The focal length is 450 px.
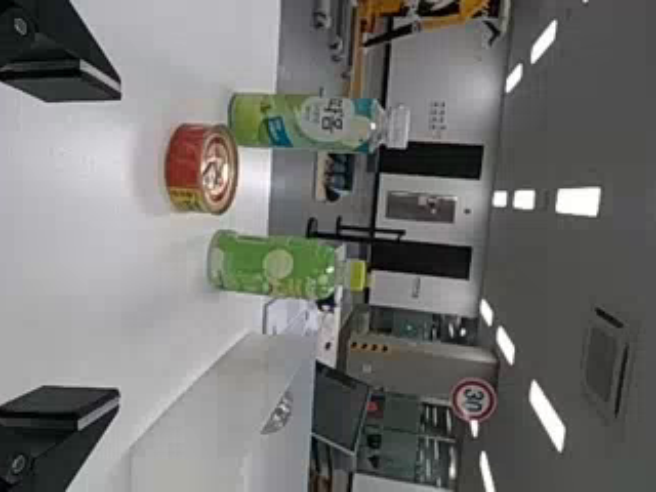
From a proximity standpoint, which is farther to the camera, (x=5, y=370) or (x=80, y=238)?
(x=80, y=238)

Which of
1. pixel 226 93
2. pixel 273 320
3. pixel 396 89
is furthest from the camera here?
pixel 396 89

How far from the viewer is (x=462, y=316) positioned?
368.16 inches

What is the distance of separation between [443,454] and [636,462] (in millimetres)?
7548

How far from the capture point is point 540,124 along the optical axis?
6.22m

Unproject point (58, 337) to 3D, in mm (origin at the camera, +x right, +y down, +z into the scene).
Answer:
(-151, 51, 247)

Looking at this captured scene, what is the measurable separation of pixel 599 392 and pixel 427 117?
6596 millimetres

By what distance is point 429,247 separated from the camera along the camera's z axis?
9.34 meters

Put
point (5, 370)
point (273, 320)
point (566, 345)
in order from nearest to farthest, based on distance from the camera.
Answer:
point (5, 370) < point (273, 320) < point (566, 345)

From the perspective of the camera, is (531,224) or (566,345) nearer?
(566,345)

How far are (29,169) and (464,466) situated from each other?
10.16 m

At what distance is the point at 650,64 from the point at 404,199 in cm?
597.4

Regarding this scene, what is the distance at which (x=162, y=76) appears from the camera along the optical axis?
320mm

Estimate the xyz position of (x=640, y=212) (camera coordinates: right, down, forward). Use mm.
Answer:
(2373, -258, 3347)

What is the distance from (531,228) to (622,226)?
256.8 centimetres

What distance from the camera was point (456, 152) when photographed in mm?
9008

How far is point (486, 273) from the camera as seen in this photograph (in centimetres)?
893.7

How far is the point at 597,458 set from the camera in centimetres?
359.0

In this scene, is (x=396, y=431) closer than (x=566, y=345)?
No

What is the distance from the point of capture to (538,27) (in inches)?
268.45

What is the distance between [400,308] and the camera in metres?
9.59

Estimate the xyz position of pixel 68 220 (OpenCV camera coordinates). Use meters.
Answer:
(-0.145, -0.014, 0.246)

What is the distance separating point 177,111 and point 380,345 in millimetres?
7502
